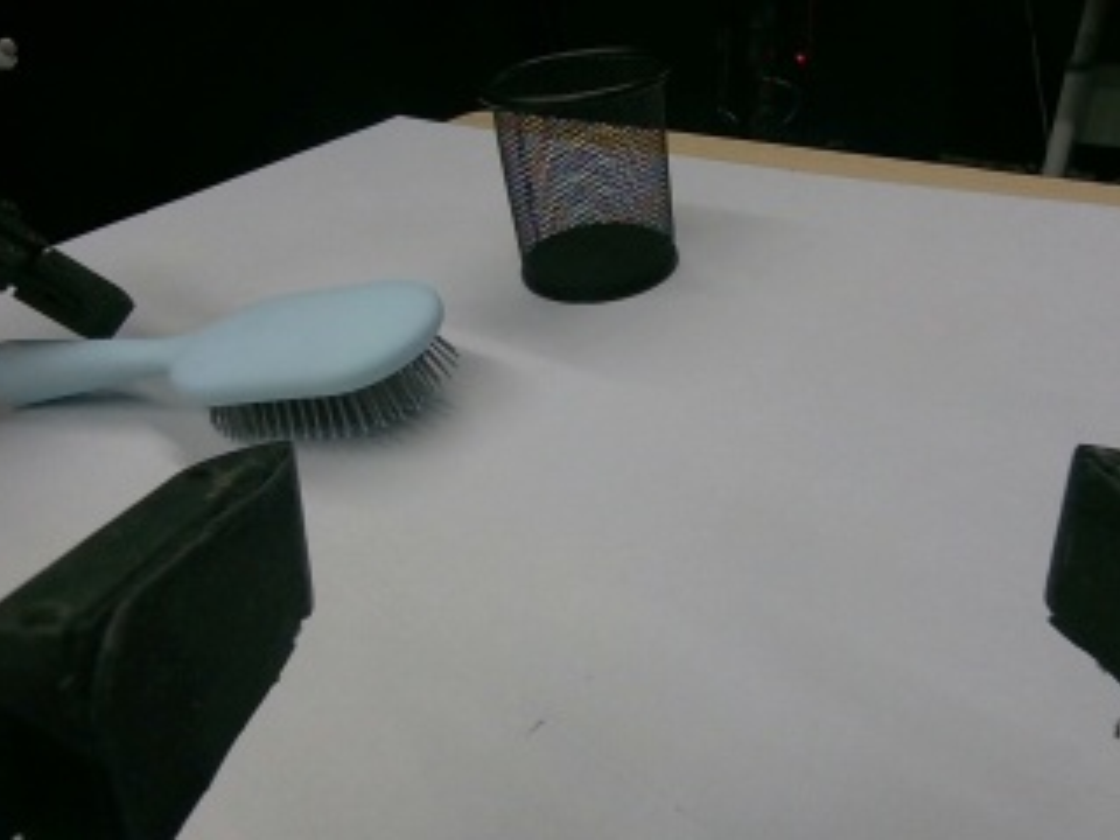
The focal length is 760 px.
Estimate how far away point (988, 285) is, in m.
0.34
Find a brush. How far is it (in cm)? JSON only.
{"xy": [323, 362], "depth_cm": 27.7}
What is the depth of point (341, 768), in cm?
19.4
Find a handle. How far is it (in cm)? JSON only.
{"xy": [33, 372], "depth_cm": 33.9}
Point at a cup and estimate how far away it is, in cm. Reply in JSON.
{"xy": [575, 103], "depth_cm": 31.5}
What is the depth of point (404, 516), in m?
0.27
